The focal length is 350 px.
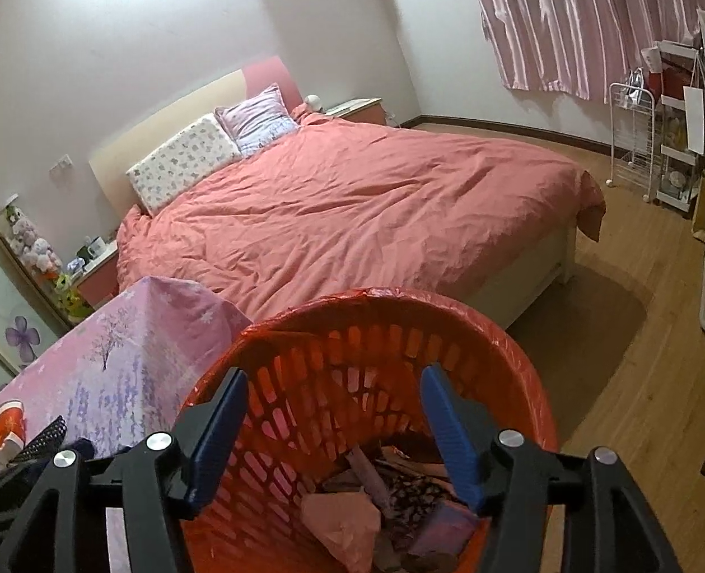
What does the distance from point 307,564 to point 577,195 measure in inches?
39.46

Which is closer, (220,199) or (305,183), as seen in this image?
(305,183)

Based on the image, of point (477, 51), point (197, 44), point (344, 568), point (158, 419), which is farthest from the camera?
point (477, 51)

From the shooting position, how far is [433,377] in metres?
0.105

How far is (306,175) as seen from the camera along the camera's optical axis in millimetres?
1325

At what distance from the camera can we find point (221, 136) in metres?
1.858

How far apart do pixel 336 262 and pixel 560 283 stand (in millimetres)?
829

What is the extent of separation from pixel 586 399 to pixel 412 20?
278.7 cm

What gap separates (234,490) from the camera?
0.255m

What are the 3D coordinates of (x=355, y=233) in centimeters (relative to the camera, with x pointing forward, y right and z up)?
(83.4, 0.9, 12.9)

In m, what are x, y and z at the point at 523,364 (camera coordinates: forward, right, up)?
(0.186, 0.103, -0.047)

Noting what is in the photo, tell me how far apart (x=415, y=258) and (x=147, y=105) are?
208.2 cm

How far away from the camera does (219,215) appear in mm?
1347

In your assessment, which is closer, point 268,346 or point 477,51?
point 268,346

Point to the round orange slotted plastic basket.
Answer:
(517, 369)

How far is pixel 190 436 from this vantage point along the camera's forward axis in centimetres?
7.5

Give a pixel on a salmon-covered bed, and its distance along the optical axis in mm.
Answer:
[365, 201], 972 mm

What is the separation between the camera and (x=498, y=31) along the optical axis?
5.290 ft

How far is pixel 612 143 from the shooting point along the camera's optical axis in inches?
51.69
